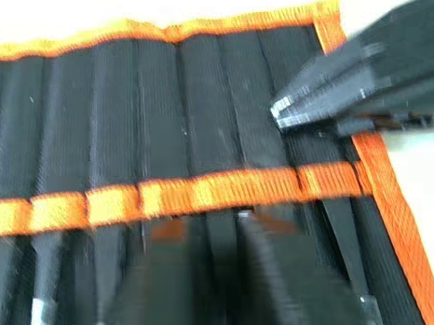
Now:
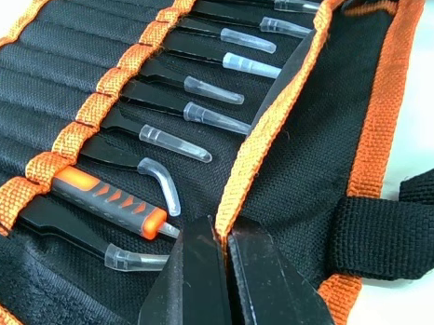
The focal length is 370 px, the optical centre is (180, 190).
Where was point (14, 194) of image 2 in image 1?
out of view
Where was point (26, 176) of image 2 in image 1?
out of view
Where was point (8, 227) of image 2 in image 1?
out of view
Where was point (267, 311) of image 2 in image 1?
on the gripper
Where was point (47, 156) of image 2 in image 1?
out of view
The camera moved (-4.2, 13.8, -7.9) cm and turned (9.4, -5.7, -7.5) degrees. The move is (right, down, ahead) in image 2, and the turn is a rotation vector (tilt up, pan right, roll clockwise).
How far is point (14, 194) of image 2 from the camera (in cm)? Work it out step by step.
Same point in image 1: out of view, so can't triangulate
Depth ≈ 11.2 cm
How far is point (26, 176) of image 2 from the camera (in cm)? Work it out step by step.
Same point in image 1: out of view, so can't triangulate
Depth ≈ 11.7 cm
